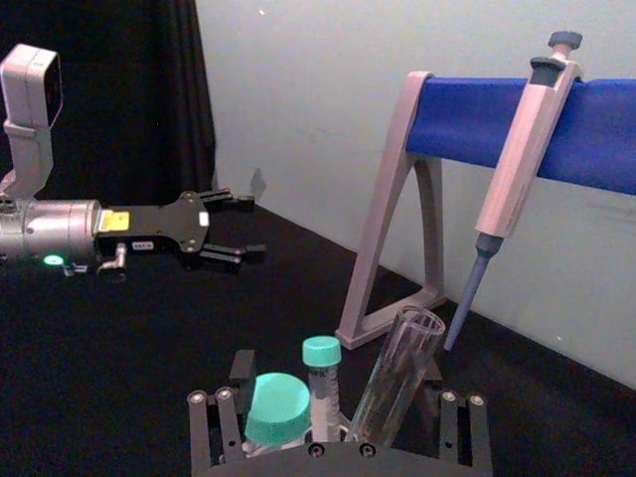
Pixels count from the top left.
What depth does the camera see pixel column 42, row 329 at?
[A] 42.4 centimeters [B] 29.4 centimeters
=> [A] 42.4 centimeters
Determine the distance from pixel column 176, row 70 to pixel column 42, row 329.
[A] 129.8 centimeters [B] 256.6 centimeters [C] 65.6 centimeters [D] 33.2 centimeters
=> [C] 65.6 centimeters
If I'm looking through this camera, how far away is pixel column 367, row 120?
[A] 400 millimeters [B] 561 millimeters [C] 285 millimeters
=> [B] 561 millimeters
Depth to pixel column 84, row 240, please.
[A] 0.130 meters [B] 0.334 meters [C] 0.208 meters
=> [B] 0.334 meters
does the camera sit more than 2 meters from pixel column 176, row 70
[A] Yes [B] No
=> [B] No
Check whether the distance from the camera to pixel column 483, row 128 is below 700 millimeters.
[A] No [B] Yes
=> [B] Yes
